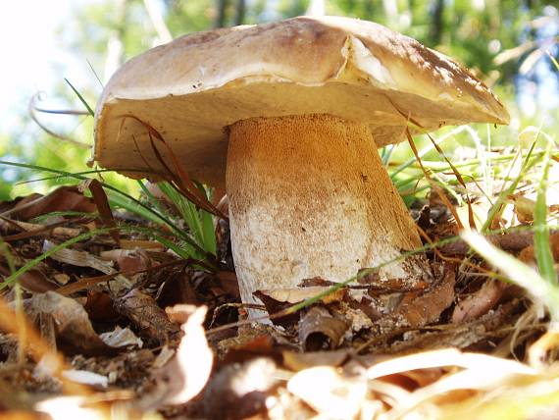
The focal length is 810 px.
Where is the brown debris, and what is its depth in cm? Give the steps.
Pixel: (146, 315)
Endpoints: (119, 296), (176, 338)
Size in the image = sqrt((176 - 119)^2 + (338 - 296)^2) = 71 px
Physical size: about 2.6 cm
Depth = focal length * physical size / size in the image = 810 * 2.6 / 71 = 29.7 cm
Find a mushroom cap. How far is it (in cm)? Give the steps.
Pixel: (279, 87)
Endpoints: (96, 111), (470, 73)
Size in the image = sqrt((470 - 96)^2 + (111 - 73)^2) = 376 px
Physical size: about 12.8 cm
Depth = focal length * physical size / size in the image = 810 * 12.8 / 376 = 27.6 cm
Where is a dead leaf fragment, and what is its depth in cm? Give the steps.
Pixel: (187, 359)
Endpoints: (178, 403), (198, 307)
Size in the image = sqrt((198 - 178)^2 + (403 - 307)^2) = 98 px
Physical size: about 2.7 cm
Depth = focal length * physical size / size in the image = 810 * 2.7 / 98 = 22.3 cm
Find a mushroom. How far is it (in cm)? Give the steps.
Pixel: (293, 137)
Endpoints: (96, 111), (505, 123)
Size in the image = sqrt((505 - 96)^2 + (123 - 111)^2) = 409 px
Physical size: about 15.6 cm
Depth = focal length * physical size / size in the image = 810 * 15.6 / 409 = 30.9 cm
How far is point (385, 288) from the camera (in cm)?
28.5
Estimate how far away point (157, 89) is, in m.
0.266
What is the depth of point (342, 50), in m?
0.257
